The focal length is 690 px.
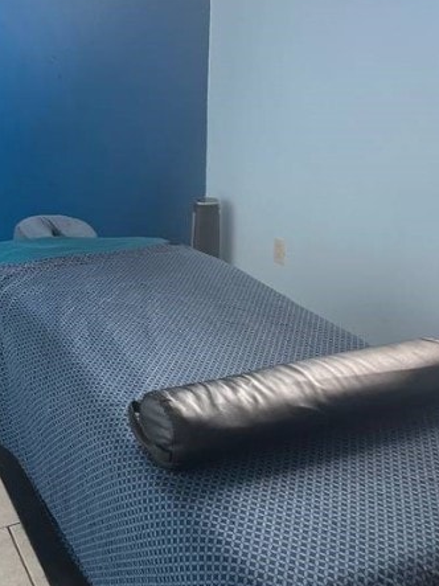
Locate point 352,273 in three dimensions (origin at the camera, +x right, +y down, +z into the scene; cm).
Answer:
(47, -7, 252)

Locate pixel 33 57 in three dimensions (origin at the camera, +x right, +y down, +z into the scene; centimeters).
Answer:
(-77, -97, 279)

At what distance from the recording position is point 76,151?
9.84ft

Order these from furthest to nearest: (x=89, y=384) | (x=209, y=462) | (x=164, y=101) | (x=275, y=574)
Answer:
1. (x=164, y=101)
2. (x=89, y=384)
3. (x=209, y=462)
4. (x=275, y=574)

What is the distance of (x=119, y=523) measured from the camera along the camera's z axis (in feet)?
3.85

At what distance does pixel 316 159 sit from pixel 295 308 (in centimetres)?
104

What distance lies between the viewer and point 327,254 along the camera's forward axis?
262 cm

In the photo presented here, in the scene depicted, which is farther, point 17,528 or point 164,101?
point 164,101

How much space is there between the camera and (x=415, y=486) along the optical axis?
1075mm

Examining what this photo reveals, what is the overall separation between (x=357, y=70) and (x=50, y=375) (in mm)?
1527

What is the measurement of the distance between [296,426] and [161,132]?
231 cm

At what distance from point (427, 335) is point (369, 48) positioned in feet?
3.12

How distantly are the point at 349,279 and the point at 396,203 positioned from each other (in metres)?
0.36

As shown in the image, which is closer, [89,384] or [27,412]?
[89,384]

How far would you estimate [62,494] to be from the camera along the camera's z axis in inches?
57.1

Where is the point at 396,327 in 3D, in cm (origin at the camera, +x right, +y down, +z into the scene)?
(59, 12, 236)

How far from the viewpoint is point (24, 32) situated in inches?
108

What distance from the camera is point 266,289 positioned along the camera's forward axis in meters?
1.87

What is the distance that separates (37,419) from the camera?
154cm

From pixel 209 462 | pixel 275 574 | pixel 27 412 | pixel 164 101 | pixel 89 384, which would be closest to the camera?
pixel 275 574

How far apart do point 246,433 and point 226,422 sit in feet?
0.12

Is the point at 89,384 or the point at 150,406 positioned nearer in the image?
the point at 150,406

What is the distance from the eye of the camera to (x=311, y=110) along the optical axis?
259 centimetres
